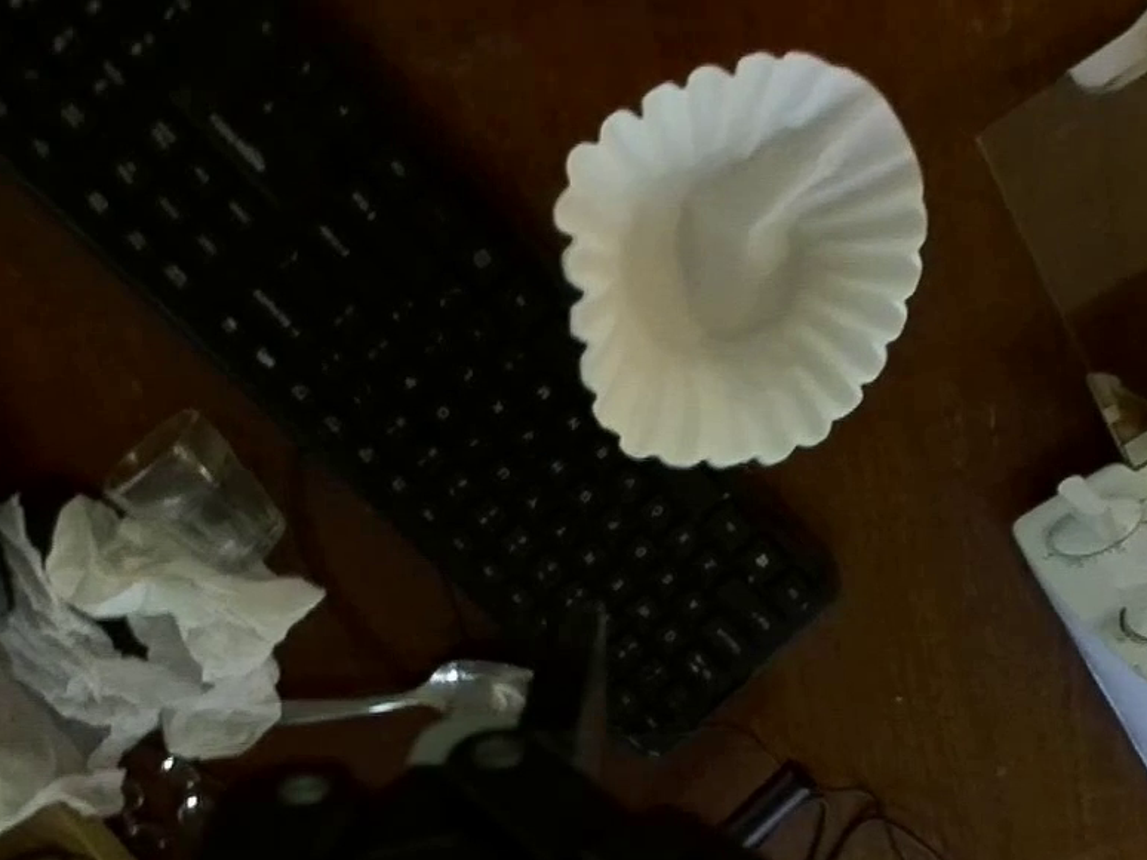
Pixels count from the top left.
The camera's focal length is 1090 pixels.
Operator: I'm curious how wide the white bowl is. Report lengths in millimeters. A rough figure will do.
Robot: Just about 144 millimetres.
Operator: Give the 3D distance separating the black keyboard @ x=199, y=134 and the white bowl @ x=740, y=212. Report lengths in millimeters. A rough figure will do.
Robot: Roughly 221 millimetres in a straight line.
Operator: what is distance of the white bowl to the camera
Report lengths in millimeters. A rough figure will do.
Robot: It's about 473 millimetres away.
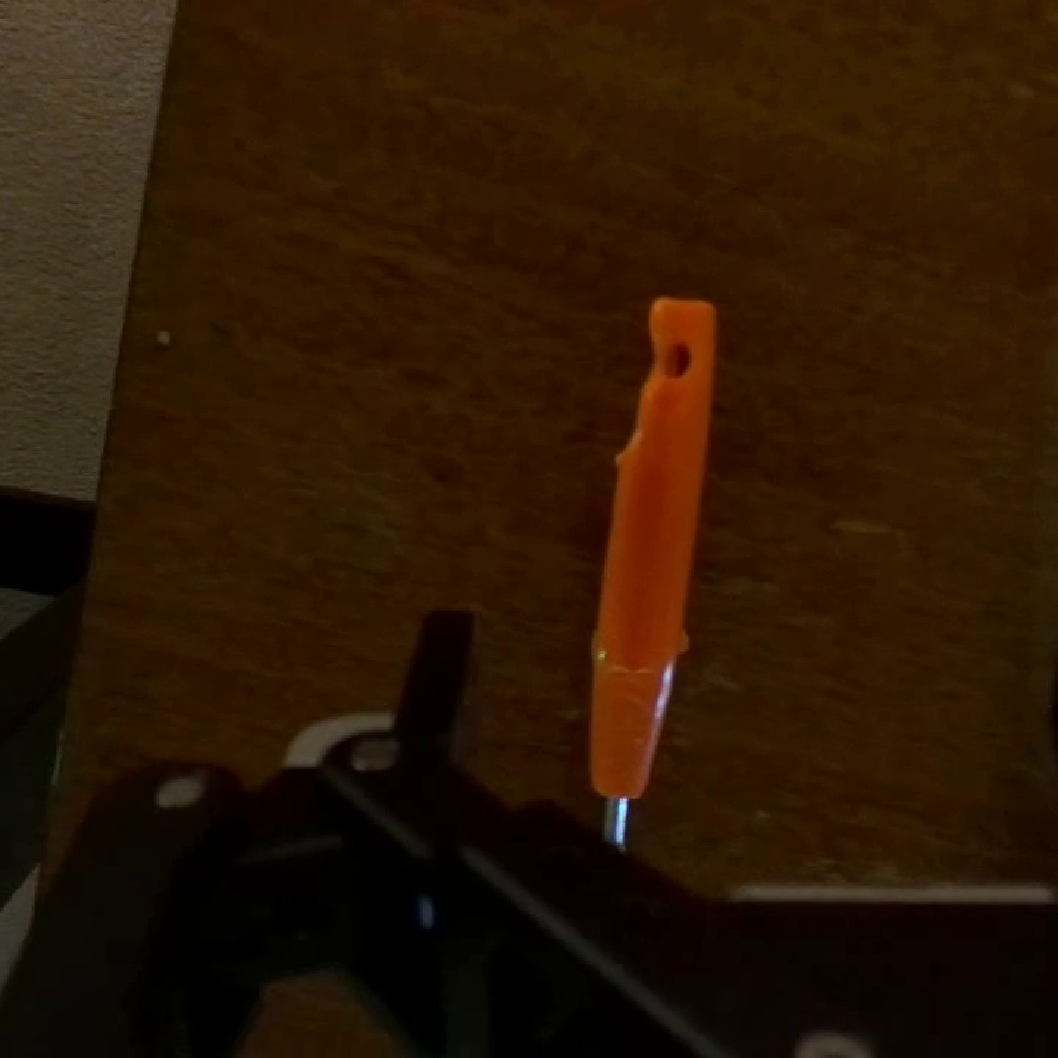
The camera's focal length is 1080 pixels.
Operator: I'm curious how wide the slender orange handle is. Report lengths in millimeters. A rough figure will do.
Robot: Just about 17 millimetres.
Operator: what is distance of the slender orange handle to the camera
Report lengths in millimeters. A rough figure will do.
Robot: It's about 216 millimetres away.
